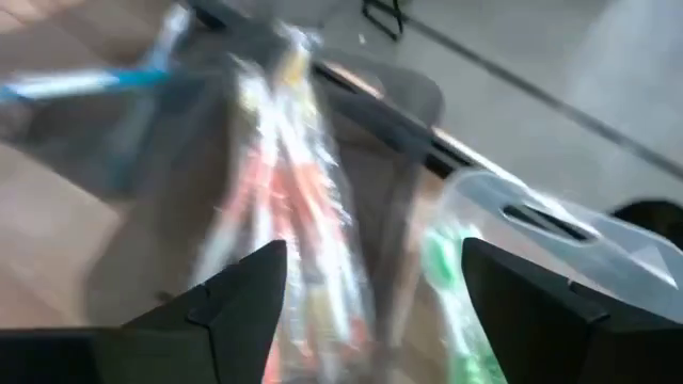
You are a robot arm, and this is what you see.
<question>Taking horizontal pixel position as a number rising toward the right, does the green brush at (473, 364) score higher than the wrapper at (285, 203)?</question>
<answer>yes</answer>
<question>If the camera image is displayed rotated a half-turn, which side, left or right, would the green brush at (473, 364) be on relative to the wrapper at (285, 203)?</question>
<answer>left</answer>
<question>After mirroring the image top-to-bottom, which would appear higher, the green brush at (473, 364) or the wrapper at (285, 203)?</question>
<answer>the green brush</answer>
